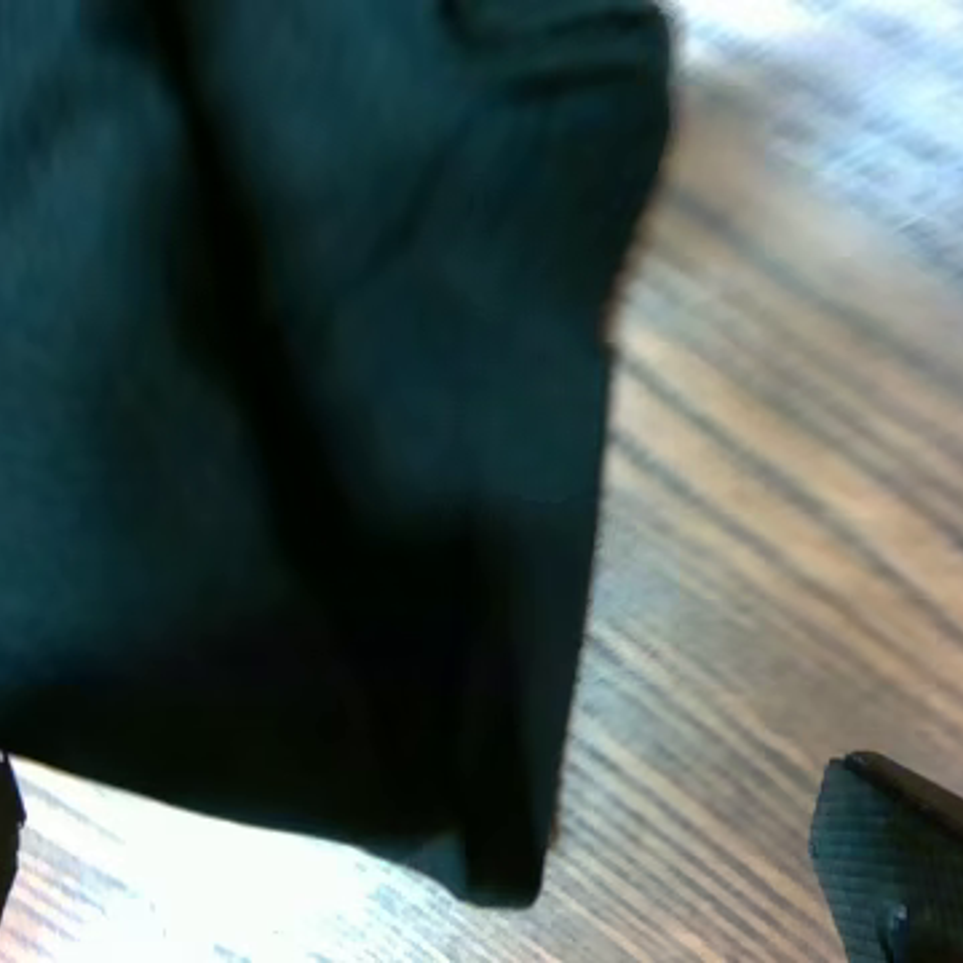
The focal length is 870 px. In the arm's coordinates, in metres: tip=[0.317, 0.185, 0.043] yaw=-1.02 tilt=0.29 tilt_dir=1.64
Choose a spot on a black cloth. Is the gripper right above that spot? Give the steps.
Black cloth: pixel (86, 292)
Spot straight below the gripper: (497, 602)
Error right in the image ≈ -0.071 m
Error up in the image ≈ 0.048 m
Image right, in the arm's axes = (cos(yaw), sin(yaw)) = (cos(-1.02), sin(-1.02)) = (0.523, -0.852)
Image up, in the arm's axes = (-sin(yaw), cos(yaw)) = (0.852, 0.523)
Move = error right · image right + error up · image up = -0.071 · (0.523, -0.852) + 0.048 · (0.852, 0.523) = (0.004, 0.086) m
New position = tip + move = (0.317, 0.185) + (0.004, 0.086) = (0.321, 0.271) m
Length of the move = √(0.004² + 0.086²) = 0.086 m
Lined up (within 0.02 m)? 0.086 ≥ 0.02, so no
